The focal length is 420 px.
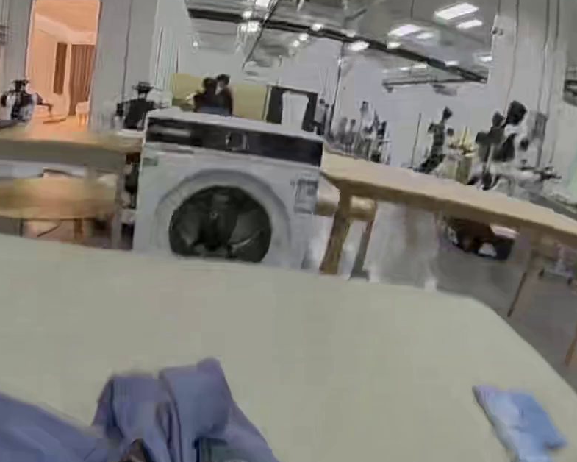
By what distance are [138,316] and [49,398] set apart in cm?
22.9

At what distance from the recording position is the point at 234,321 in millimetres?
657

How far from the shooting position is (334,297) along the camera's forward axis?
0.841m

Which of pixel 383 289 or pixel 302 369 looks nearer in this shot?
pixel 302 369

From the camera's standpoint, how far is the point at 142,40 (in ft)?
17.894

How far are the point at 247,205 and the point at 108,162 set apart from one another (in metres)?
0.533

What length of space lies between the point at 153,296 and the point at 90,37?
247.03 inches

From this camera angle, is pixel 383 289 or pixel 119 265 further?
pixel 383 289

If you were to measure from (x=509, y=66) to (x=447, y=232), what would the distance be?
3.313 m

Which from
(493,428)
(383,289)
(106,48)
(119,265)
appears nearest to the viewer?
(493,428)

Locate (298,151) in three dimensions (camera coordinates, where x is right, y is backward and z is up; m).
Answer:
(0.038, -1.337, 0.254)

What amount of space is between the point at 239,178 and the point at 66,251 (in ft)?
2.158

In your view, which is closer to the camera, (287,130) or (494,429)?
(494,429)

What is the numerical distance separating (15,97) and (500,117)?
5.358 meters

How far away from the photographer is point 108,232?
1.607 metres

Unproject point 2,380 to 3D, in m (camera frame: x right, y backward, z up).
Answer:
(-0.318, -0.375, -0.172)

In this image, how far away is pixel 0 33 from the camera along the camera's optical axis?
15.410ft

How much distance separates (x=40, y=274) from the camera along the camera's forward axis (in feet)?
2.136

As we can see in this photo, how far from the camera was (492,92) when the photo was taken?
19.814 ft

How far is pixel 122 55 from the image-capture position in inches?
214.42

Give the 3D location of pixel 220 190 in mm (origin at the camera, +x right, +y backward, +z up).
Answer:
(-216, -1342, 133)

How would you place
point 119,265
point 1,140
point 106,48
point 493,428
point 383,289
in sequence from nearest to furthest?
point 493,428 → point 119,265 → point 383,289 → point 1,140 → point 106,48

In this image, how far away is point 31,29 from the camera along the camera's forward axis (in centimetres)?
500.8
